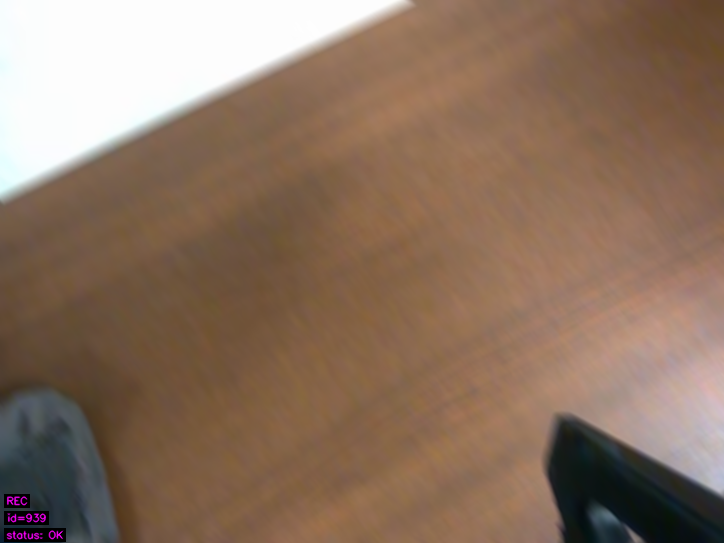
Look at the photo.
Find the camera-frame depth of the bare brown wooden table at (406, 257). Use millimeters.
468 millimetres
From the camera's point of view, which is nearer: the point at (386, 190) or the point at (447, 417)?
the point at (447, 417)
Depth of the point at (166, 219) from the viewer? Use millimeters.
481 millimetres
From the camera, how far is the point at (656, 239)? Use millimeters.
477 millimetres
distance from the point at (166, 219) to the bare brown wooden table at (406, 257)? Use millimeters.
243 millimetres
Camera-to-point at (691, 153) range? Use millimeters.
512 millimetres
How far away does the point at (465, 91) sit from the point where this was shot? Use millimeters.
540 millimetres
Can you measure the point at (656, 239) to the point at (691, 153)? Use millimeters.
108 millimetres
